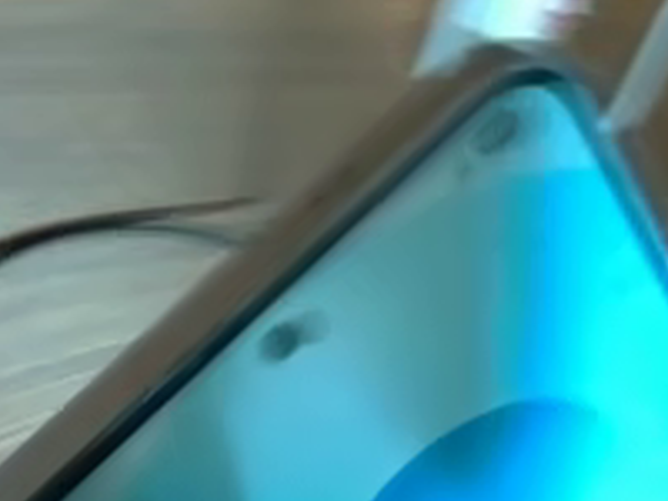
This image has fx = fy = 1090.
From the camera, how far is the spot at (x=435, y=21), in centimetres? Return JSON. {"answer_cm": 41.5}
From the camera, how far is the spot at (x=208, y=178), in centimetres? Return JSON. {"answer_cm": 36.6}
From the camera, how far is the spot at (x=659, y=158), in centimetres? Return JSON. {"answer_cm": 68.7}
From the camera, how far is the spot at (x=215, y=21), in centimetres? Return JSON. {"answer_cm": 32.7}
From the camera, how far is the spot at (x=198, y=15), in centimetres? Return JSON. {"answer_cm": 32.1}
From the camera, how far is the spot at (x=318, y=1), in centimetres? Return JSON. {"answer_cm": 35.8}
